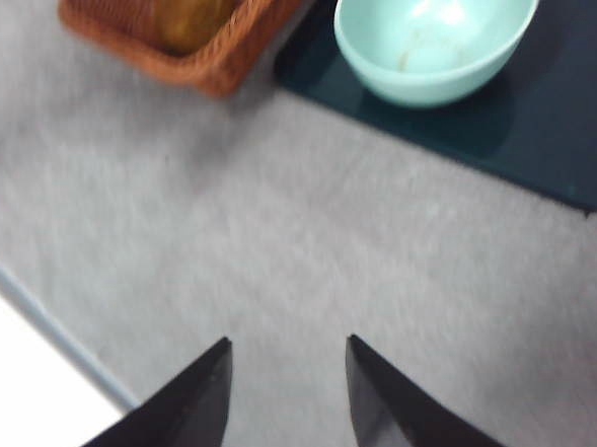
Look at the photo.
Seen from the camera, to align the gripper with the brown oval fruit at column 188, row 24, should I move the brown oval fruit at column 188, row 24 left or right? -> right
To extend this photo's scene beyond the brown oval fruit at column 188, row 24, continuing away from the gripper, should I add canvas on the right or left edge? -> left
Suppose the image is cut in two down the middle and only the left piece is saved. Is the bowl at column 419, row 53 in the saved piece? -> no
